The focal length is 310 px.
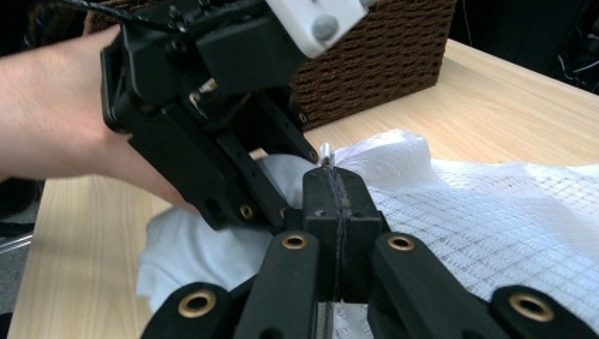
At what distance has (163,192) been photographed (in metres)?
0.138

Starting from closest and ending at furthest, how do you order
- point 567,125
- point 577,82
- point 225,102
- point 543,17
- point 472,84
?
point 225,102 → point 567,125 → point 472,84 → point 543,17 → point 577,82

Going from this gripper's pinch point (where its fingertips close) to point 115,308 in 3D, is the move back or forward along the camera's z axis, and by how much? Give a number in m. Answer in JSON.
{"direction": "forward", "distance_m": 0.108}

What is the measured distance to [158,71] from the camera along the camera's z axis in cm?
10.3

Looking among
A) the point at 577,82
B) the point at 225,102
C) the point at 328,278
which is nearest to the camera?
the point at 328,278

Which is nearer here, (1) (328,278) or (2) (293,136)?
(1) (328,278)

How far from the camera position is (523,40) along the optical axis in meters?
1.101

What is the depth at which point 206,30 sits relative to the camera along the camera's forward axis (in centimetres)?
10.0

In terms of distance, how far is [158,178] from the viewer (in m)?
0.134

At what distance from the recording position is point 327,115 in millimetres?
349

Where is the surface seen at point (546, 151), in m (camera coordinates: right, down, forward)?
(0.238, -0.018, 0.293)

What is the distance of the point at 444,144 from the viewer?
1.032ft

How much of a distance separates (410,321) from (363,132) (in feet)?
0.993

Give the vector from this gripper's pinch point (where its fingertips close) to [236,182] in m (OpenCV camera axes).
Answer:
(-0.034, -0.003, 0.012)

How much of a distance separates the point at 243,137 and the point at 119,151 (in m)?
0.058

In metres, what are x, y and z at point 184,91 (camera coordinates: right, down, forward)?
(-0.040, -0.028, 0.108)

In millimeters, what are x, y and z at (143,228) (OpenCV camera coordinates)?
(-139, 52, 273)

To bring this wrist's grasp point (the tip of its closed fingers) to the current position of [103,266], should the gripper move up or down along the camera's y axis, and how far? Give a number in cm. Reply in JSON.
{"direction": "down", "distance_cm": 7.0}

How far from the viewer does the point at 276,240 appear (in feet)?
0.235

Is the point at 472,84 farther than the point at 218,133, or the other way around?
the point at 472,84

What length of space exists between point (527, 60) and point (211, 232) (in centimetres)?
139.7

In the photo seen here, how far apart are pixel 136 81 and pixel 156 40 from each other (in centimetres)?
1.7

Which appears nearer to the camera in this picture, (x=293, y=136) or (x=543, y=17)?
(x=293, y=136)

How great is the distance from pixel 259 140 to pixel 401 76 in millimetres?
269

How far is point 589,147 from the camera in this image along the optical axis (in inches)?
11.46

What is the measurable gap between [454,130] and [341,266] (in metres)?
0.302

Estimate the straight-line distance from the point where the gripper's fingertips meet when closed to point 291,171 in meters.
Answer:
0.039
